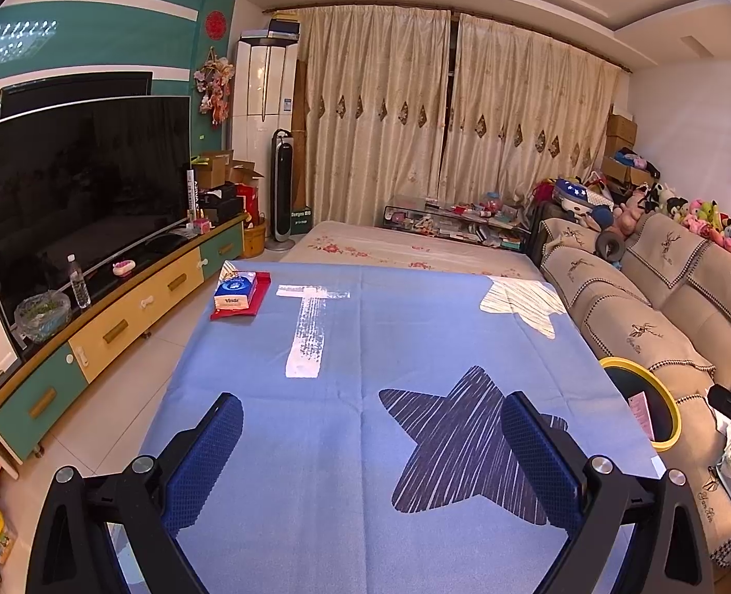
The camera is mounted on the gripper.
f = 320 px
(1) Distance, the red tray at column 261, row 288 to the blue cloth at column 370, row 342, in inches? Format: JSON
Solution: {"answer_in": 7.9}
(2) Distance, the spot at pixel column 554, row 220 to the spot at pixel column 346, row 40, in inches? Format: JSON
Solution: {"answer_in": 89.7}
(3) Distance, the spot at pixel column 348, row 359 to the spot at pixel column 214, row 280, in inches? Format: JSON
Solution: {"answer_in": 69.6}
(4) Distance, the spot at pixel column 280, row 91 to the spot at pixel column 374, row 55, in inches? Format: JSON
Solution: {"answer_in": 34.3}
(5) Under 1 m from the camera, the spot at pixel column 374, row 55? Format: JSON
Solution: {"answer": false}
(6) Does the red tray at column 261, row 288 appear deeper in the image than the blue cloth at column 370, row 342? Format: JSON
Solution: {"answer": true}
